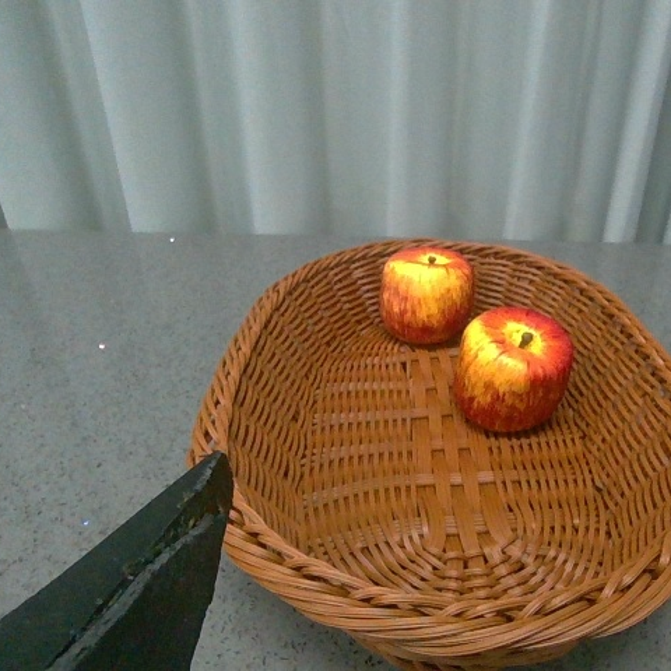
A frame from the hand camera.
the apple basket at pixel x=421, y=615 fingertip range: 0.08 m
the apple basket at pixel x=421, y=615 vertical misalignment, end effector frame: down by 0.08 m
